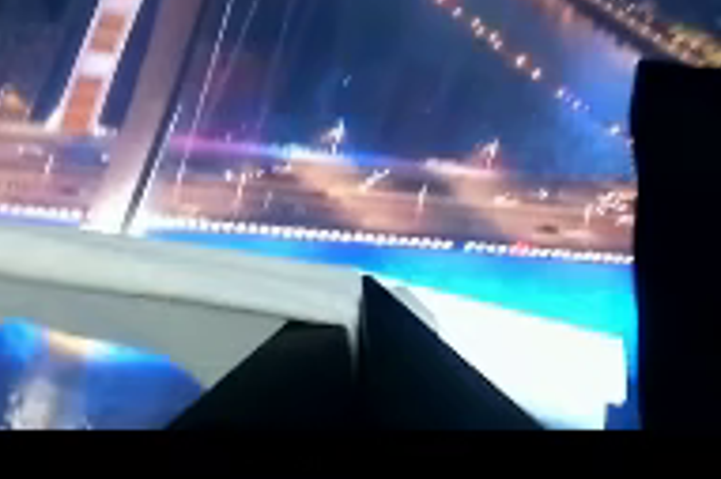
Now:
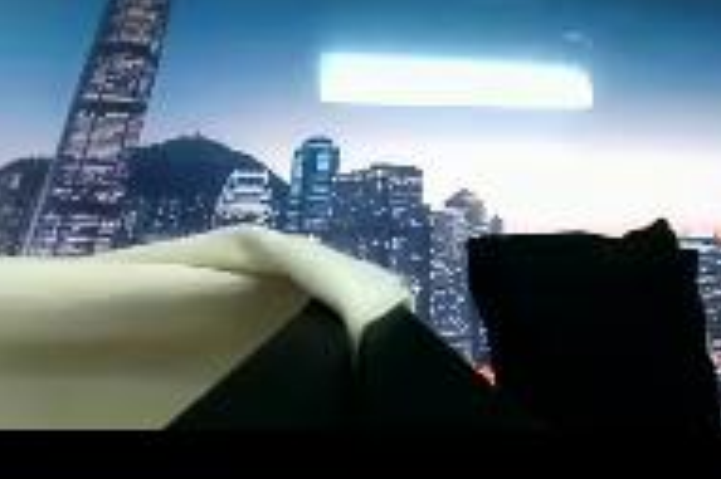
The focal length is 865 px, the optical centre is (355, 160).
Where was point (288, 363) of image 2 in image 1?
on the gripper
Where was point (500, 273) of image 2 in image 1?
[670, 112]
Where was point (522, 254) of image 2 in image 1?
[703, 94]
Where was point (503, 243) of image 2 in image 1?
[684, 76]
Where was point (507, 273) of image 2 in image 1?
[679, 114]
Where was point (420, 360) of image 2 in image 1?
on the gripper
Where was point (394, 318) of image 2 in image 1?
on the gripper
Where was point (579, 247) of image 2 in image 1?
out of view
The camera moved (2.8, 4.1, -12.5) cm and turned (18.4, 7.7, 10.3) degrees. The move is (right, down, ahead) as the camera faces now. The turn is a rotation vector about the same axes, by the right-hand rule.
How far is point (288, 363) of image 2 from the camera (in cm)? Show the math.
In image 1: it moves with the camera, so can't triangulate
Depth by eye ≈ 14.5 cm
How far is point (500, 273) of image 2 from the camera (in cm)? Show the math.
In image 1: (670, 112)
Lens distortion: small
Without the rotation = (670, 112) rotated by (-18.4, -7.7, -10.3) degrees = (561, 345)
Disparity in y = 345 - 273 = 72 px
Pixels from centre = 345 - 160 = 185 px
Depth = (focal length × move down - pixels from centre × move ahead) / disparity = (865 × 4.1 - 185 × (-12.5)) / 72 = (3546.5 - (-2312.5)) / 72 = 5859 / 72 = 81.4 cm
